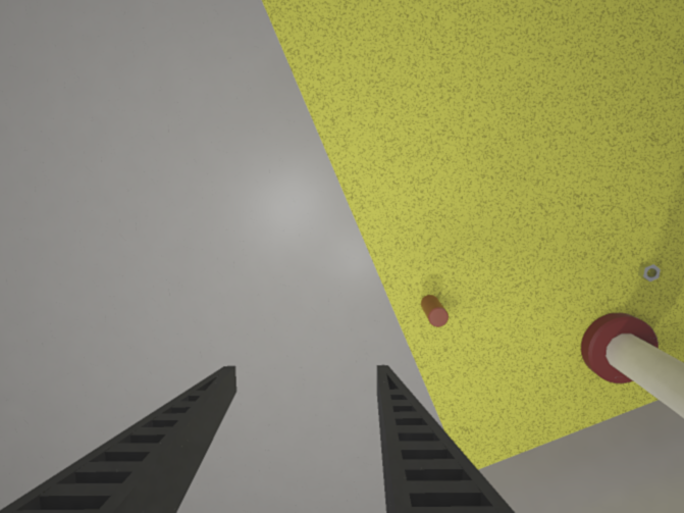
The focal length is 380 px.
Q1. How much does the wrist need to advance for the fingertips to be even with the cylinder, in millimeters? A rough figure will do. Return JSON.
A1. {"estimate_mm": 295}

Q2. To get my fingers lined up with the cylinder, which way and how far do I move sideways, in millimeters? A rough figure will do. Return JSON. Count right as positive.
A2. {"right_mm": 106}

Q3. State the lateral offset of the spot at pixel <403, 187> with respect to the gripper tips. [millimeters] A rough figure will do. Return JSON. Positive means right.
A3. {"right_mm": 74}

